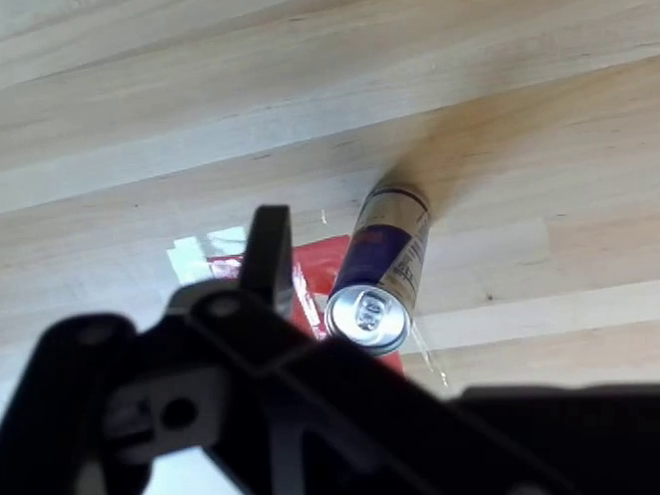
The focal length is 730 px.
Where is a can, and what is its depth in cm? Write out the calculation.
Pixel: (382, 266)
Edges: (346, 251), (419, 278)
Apparent size = sqrt((419 - 346)^2 + (278 - 251)^2) = 78 px
True size ≈ 4.9 cm
Distance = focal length * true size / apparent size = 730 * 4.9 / 78 = 45.9 cm
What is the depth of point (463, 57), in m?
0.492
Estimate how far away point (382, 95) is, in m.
0.514
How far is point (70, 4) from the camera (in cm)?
53.3
